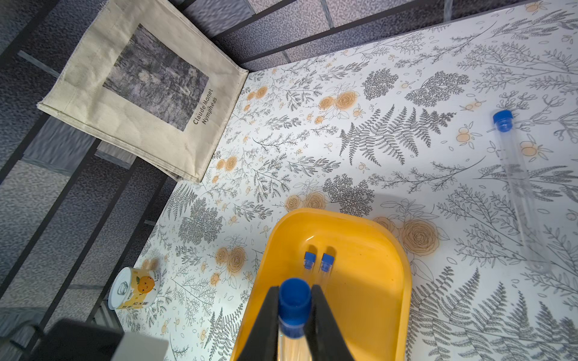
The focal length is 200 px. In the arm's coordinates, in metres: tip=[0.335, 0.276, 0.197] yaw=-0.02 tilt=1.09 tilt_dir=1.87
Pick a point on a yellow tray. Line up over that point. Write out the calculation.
Yellow tray: at (368, 292)
Going straight down, the gripper lands at: (375, 305)
Gap right in the picture ≈ -0.006 m
Gap up in the picture ≈ 0.012 m
Picture right, in the arm's axes = (cos(yaw), sin(yaw)) = (cos(-0.02), sin(-0.02)) = (1.000, -0.020)
Picture up, in the arm's axes = (-sin(yaw), cos(yaw)) = (0.020, 1.000)
Move = gap right · picture right + gap up · picture up = -0.006 · (1.000, -0.020) + 0.012 · (0.020, 1.000) = (-0.006, 0.012) m
Target = tip + move = (0.335, 0.276) + (-0.006, 0.012) = (0.329, 0.288) m
Distance to move = √((-0.006)² + 0.012²) = 0.013 m
Already lined up (within 0.02 m)? 0.013 < 0.02, so yes
